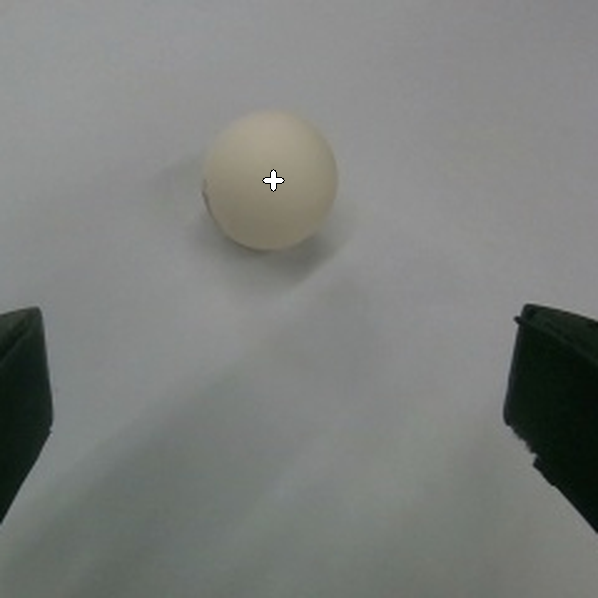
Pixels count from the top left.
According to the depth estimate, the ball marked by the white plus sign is 14.6 cm from the camera.
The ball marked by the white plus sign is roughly 3.8 cm across.
